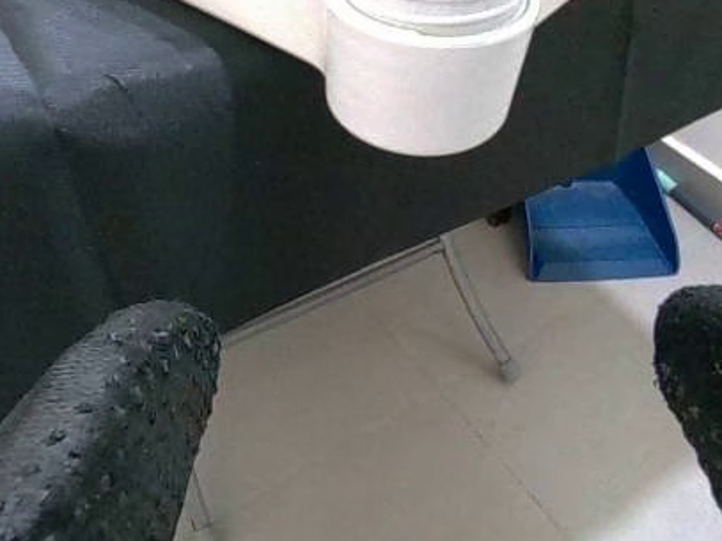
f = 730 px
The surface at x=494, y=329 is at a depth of 1.056 metres.
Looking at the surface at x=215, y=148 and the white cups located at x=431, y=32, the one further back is the surface at x=215, y=148.
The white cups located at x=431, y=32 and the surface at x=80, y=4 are 0.146 metres apart.
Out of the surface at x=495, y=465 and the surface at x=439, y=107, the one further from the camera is the surface at x=495, y=465.
